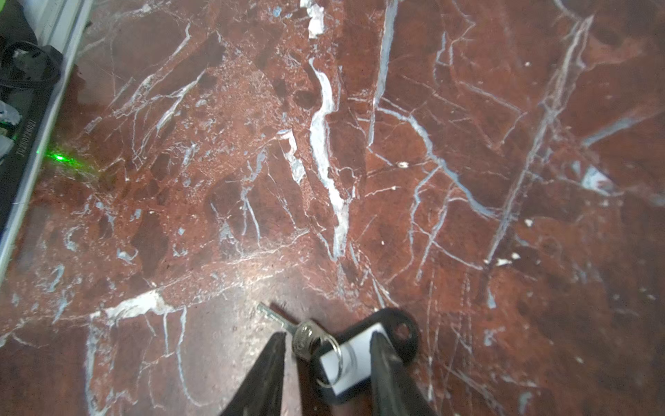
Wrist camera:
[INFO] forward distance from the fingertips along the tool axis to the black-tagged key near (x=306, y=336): 1 centimetre
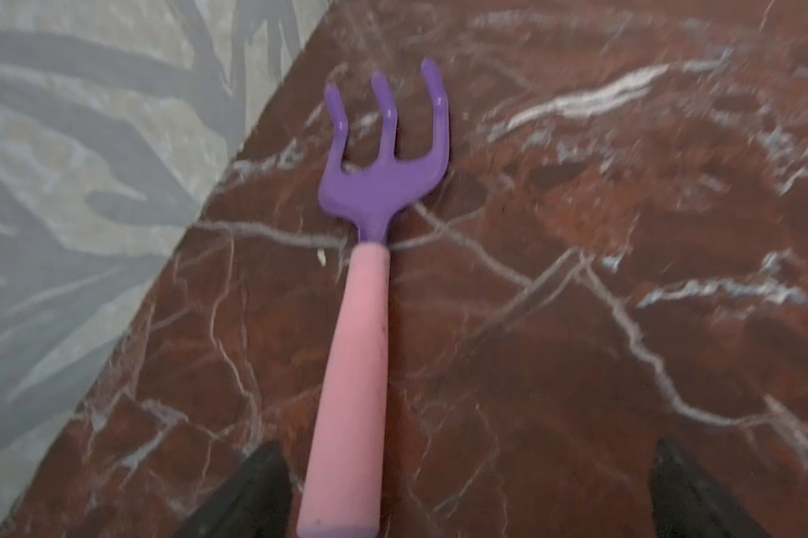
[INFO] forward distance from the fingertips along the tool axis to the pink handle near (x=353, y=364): 7 centimetres
